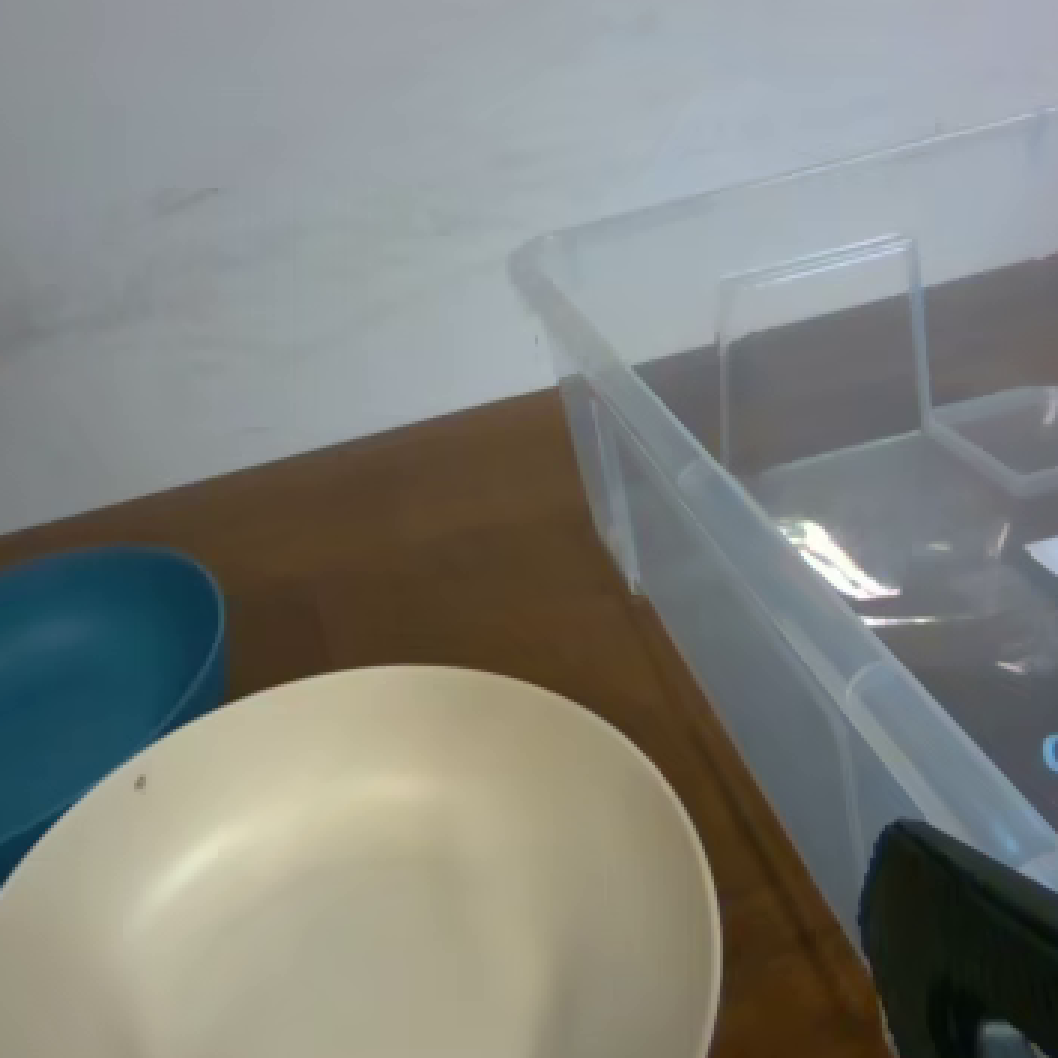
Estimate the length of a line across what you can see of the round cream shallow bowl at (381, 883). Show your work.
Real size ≈ 19.5 cm
Edge pixels: (16, 869), (706, 869)
Apparent size = 706 - 16 = 690 px
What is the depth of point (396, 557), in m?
0.49
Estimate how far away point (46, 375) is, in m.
0.58
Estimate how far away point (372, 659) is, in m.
0.42
